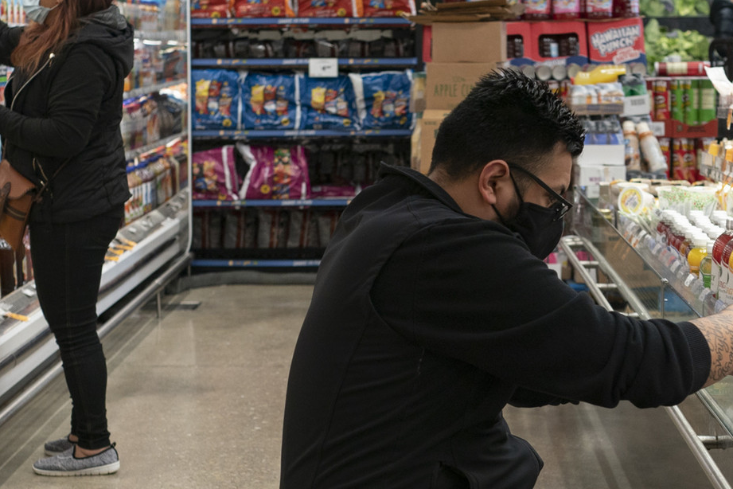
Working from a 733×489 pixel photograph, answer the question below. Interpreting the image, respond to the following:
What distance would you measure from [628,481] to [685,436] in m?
1.46

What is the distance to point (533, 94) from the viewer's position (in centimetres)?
242

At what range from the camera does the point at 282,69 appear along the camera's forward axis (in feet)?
31.8

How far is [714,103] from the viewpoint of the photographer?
720 centimetres

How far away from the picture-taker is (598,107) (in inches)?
260

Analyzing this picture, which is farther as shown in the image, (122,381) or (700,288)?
(122,381)

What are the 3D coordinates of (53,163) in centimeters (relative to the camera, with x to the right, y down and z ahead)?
(-104, -26, 480)

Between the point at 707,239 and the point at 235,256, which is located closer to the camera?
the point at 707,239

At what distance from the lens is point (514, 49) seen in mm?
7303

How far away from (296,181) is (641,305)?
5.44 meters

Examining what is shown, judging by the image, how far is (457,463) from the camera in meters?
2.41

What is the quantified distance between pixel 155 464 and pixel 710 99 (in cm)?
354

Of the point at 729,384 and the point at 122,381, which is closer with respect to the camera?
the point at 729,384

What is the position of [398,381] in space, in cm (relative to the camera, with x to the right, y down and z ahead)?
(5, 23, 235)

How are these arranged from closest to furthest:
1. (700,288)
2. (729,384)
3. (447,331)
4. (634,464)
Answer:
1. (447,331)
2. (729,384)
3. (700,288)
4. (634,464)

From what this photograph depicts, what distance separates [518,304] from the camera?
90.4 inches

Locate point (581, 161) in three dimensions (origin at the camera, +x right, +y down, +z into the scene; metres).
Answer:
(0.95, -0.36, 6.37)

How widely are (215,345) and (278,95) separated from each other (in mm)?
2545

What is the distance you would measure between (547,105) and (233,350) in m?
4.94

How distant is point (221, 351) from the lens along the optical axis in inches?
283

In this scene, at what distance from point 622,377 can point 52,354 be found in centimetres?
388

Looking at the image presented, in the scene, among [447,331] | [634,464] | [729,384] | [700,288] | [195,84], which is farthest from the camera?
[195,84]

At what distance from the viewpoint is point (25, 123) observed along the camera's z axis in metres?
4.68
